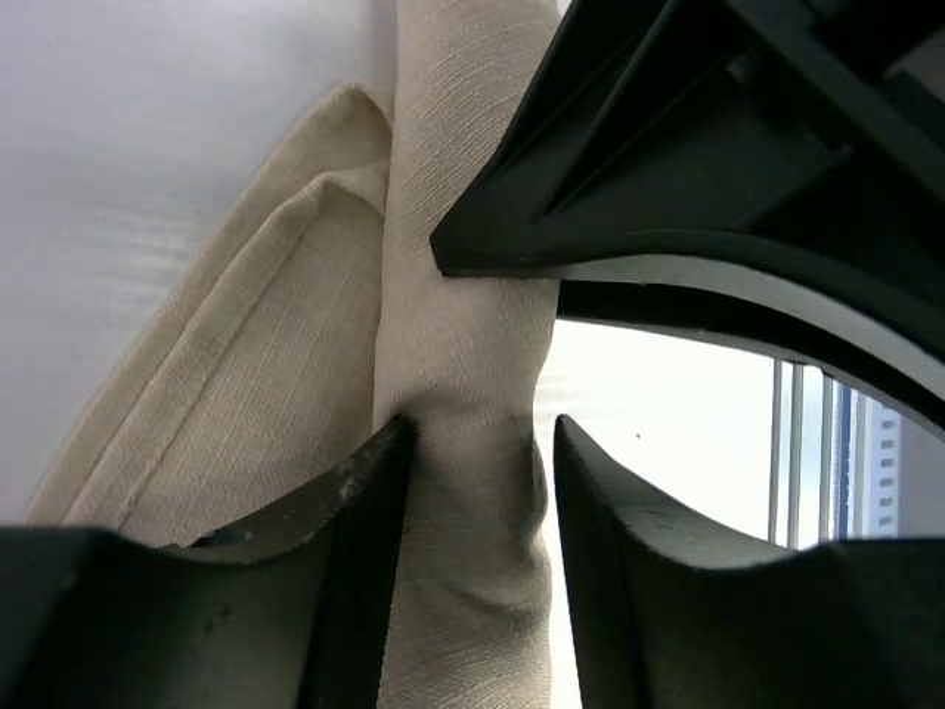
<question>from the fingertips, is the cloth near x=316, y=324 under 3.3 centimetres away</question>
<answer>no</answer>
